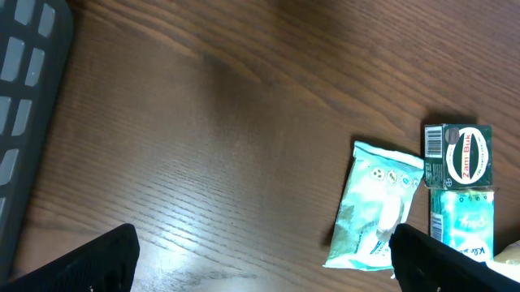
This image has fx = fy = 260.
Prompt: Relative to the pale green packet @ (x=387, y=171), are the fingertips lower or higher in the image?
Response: Lower.

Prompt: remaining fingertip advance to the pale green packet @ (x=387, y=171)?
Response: 13.9 cm.

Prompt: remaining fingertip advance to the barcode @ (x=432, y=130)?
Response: 17.2 cm.

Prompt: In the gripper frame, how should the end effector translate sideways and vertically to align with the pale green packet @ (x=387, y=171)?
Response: Right: 11.7 cm and down: 5.6 cm.

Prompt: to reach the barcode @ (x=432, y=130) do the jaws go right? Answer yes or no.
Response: Yes.

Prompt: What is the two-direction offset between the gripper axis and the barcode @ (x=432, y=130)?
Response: Right: 17.1 cm and down: 2.9 cm.

